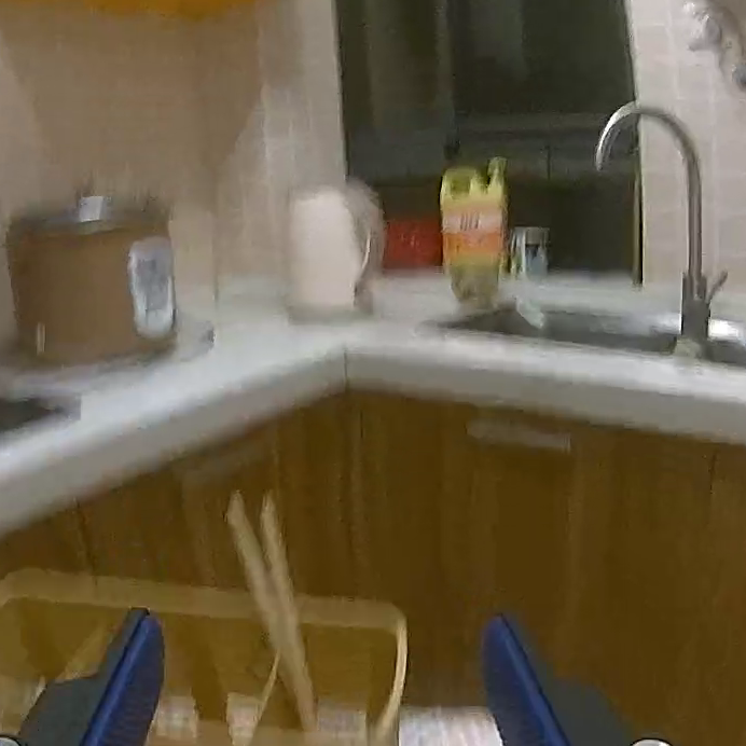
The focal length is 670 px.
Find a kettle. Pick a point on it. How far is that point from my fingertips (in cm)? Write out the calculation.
Where the fingertips would meet: at (334, 649), depth ≈ 12.9 cm
Kettle: at (333, 224), depth ≈ 110.0 cm
Forward = object depth - fingertip depth = 110.0 - 12.9 = 97.1 cm
Right of the fingertips ≈ 0.6 cm
Down from the fingertips ≈ -45.5 cm
Straight-line distance = √(forward² + right² + down²) = √(97.1² + 0.6² + (-45.5)²) = 107.2 cm
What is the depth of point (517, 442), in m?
0.826
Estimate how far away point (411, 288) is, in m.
1.427
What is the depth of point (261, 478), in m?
0.859
